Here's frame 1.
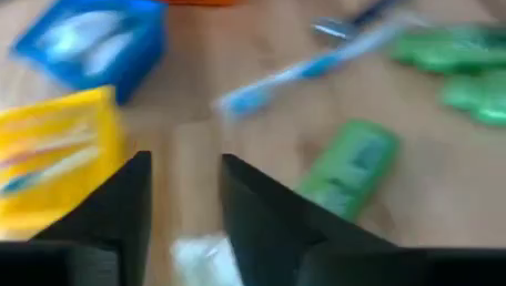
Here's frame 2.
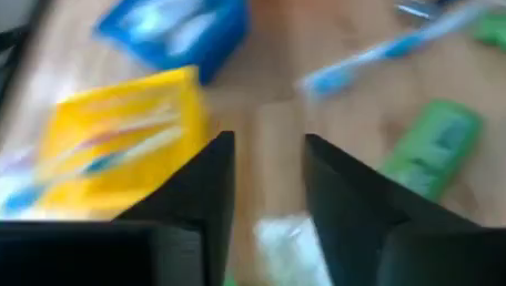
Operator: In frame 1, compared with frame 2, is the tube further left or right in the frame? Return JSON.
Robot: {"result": "left"}
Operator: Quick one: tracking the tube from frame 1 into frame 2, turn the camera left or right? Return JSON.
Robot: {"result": "right"}
